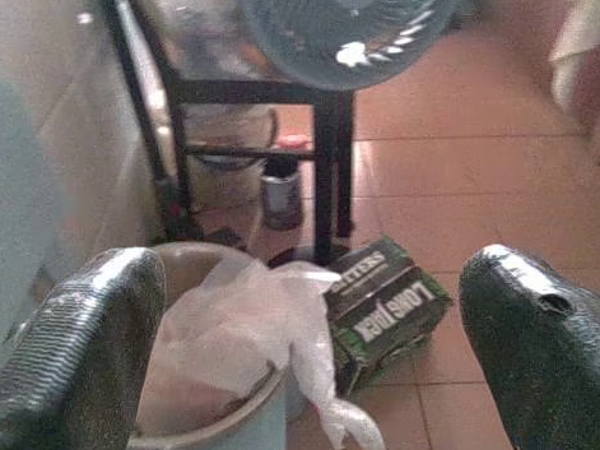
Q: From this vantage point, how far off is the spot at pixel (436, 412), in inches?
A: 33.7 in
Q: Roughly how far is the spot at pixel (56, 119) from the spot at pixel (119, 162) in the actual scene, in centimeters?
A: 18.0 cm
